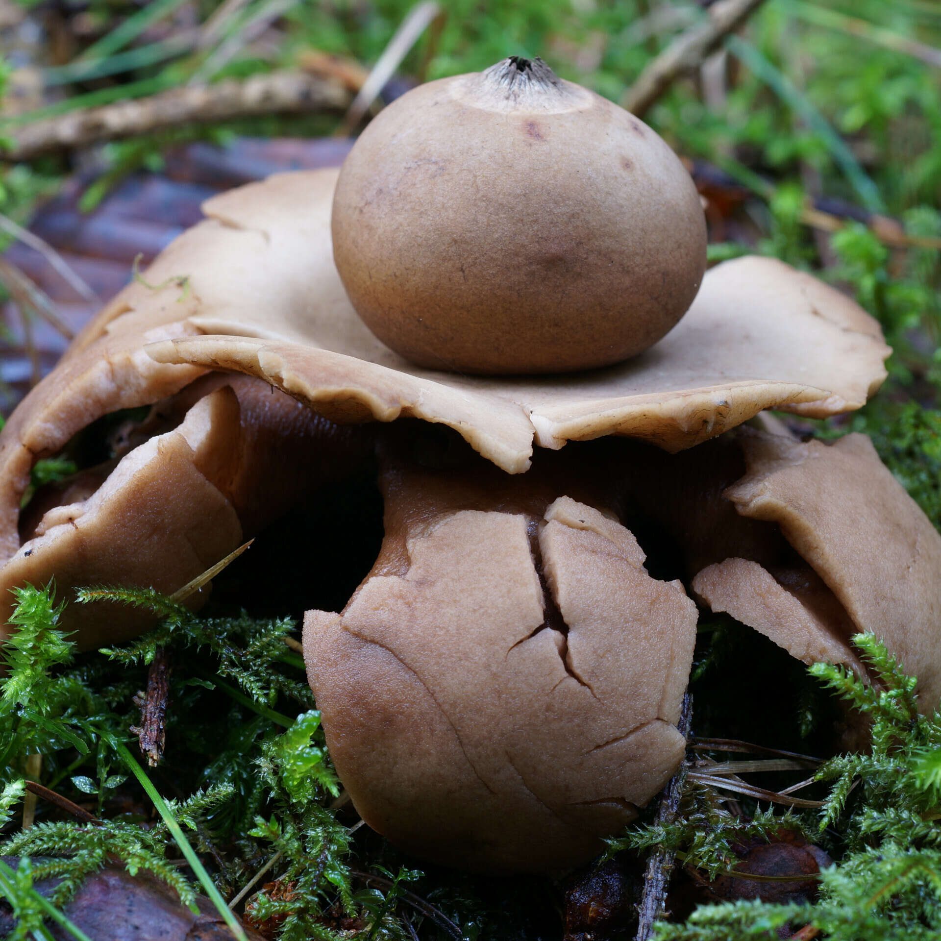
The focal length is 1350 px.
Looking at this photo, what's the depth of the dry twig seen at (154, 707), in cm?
11.4 cm
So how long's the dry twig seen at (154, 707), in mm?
10 mm
